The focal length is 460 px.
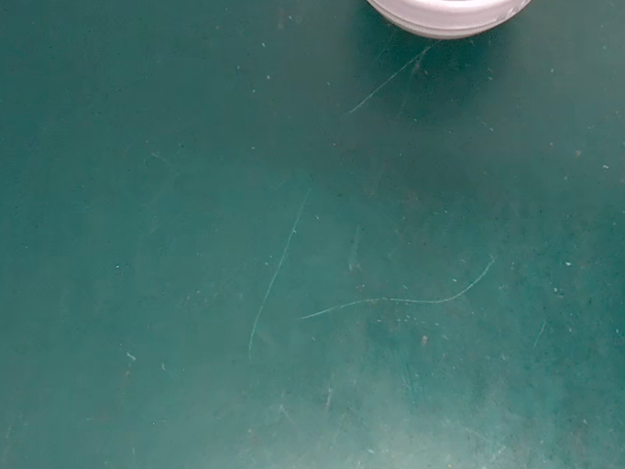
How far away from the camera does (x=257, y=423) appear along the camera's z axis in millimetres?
245

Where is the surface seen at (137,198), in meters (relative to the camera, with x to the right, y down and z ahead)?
(-0.093, -0.017, 0.277)

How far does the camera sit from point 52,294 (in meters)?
0.277

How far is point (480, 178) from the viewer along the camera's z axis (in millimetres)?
242

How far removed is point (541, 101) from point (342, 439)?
203 mm

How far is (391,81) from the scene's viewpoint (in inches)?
10.22

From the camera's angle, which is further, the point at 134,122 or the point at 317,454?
the point at 134,122

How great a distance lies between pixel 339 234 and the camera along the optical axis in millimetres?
252

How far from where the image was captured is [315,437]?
0.238m

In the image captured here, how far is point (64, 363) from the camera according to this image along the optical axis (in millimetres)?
270

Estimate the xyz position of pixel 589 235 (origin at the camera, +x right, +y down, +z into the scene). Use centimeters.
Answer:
(14.9, 0.0, 22.6)

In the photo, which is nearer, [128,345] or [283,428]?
[283,428]

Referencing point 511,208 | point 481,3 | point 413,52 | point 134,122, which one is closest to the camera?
point 481,3

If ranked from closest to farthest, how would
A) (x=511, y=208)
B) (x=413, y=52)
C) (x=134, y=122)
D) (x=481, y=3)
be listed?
(x=481, y=3), (x=511, y=208), (x=413, y=52), (x=134, y=122)

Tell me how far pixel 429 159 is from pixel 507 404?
0.130 meters

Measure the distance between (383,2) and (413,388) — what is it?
0.176m

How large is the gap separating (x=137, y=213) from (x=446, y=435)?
0.201m

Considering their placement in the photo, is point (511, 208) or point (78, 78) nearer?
point (511, 208)

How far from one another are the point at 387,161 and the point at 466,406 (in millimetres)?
130

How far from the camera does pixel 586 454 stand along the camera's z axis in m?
0.210

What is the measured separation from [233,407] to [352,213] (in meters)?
0.115

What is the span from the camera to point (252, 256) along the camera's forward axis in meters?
0.259

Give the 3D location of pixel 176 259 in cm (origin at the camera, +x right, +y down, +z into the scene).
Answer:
(-7.1, 1.4, 26.7)
